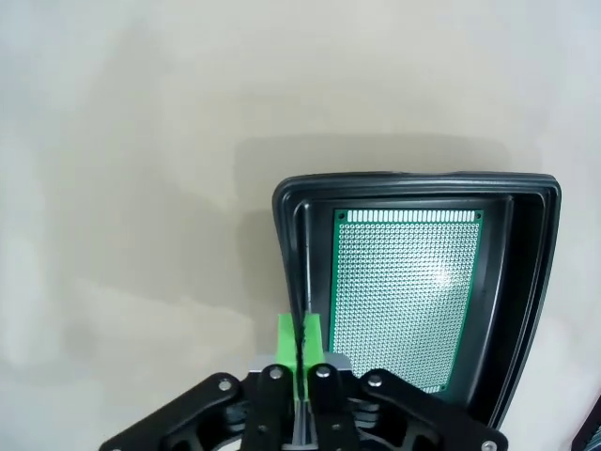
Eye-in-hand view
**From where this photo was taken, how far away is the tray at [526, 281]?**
0.155 metres

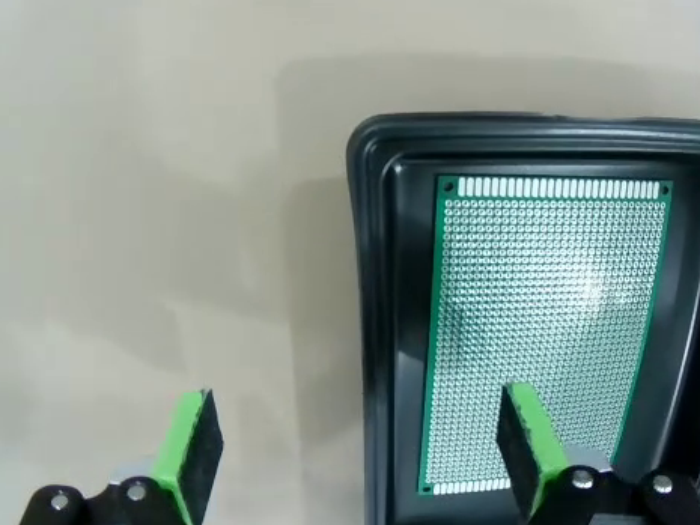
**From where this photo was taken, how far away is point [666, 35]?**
0.138 metres

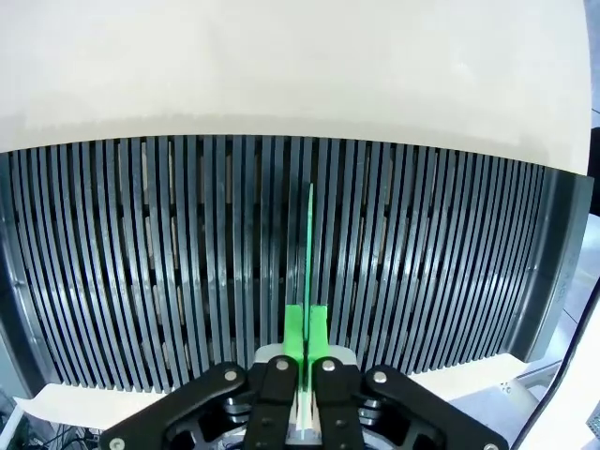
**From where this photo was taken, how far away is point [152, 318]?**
0.196 metres

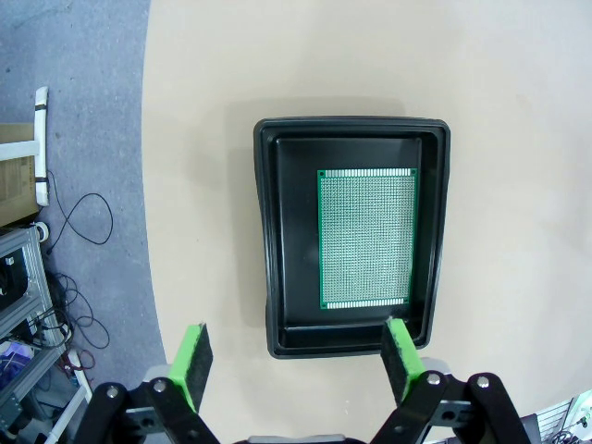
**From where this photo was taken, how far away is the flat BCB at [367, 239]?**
0.264 metres

